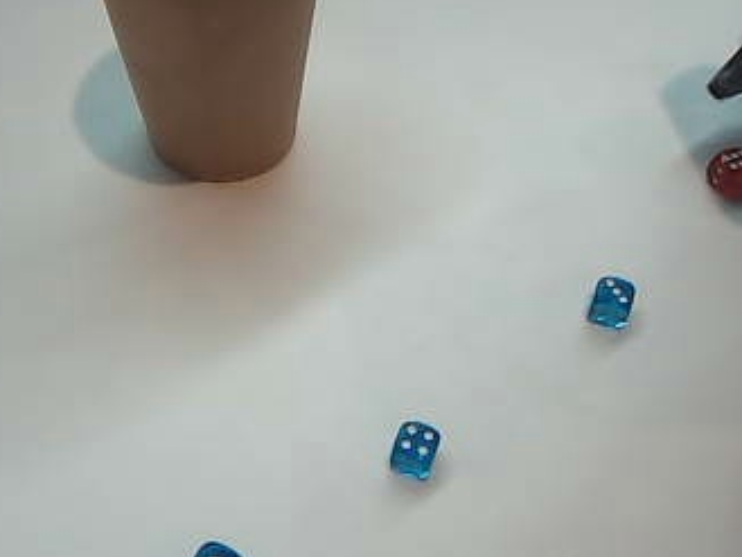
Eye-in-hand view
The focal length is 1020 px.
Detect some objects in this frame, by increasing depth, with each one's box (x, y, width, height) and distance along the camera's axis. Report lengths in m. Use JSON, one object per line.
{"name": "blue die", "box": [390, 422, 52, 58], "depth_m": 0.280}
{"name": "blue die", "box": [586, 275, 50, 54], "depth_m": 0.313}

